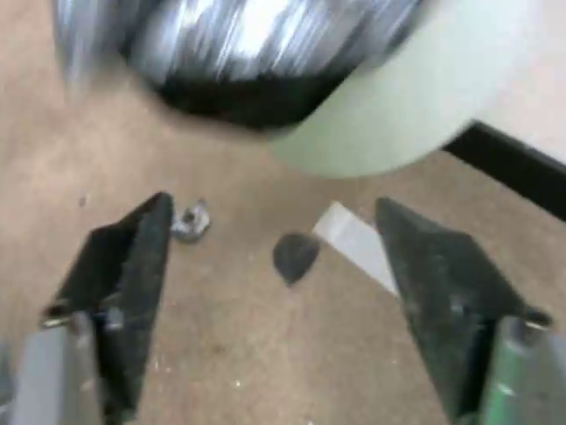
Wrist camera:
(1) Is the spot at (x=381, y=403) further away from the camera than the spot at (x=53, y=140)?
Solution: No.
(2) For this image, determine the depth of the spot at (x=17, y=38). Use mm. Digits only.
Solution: 875
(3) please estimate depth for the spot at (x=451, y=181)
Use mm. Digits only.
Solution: 603
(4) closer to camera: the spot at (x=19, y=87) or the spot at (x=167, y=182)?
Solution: spot at (x=167, y=182)
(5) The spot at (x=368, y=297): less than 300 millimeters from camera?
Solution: No.
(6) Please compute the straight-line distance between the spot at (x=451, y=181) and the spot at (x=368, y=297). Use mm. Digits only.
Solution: 187
